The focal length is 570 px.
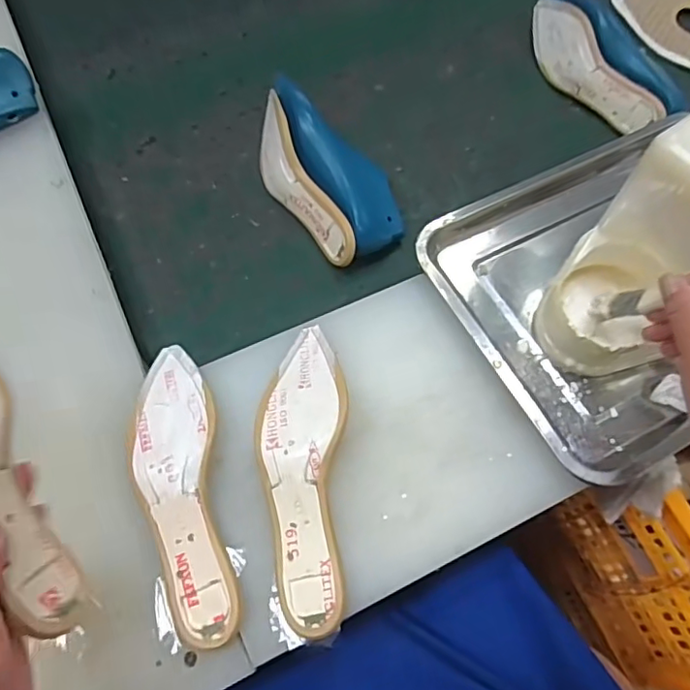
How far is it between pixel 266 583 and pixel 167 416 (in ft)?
0.519

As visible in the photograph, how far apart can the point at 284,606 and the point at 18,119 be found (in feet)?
1.941

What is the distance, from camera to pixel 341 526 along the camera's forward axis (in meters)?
0.451

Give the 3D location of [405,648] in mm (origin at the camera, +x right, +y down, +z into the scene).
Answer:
(48, 243, 452)

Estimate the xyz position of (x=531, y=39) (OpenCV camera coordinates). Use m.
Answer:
(0.258, -0.423, 0.784)

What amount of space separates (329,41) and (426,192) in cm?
28.7

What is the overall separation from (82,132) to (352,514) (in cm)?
56.4

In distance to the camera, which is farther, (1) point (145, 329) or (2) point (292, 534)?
(1) point (145, 329)

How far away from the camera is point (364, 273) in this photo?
612mm

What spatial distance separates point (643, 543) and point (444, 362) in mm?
383

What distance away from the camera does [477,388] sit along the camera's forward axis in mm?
501

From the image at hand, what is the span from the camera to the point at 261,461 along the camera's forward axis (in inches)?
17.83

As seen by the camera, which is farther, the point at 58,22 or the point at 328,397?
the point at 58,22

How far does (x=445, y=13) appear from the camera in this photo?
0.816m

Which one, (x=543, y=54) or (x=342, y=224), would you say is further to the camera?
(x=543, y=54)

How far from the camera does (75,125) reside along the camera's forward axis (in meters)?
0.694

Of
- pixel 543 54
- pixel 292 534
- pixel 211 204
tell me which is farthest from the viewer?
pixel 543 54

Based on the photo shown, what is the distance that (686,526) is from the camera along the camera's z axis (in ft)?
1.881

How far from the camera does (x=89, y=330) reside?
524 mm

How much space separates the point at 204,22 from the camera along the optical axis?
79.6 centimetres

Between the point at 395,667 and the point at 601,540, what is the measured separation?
0.480m

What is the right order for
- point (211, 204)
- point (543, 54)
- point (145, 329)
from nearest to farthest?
1. point (145, 329)
2. point (211, 204)
3. point (543, 54)

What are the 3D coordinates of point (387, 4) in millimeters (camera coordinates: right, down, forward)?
(61, -491, 816)
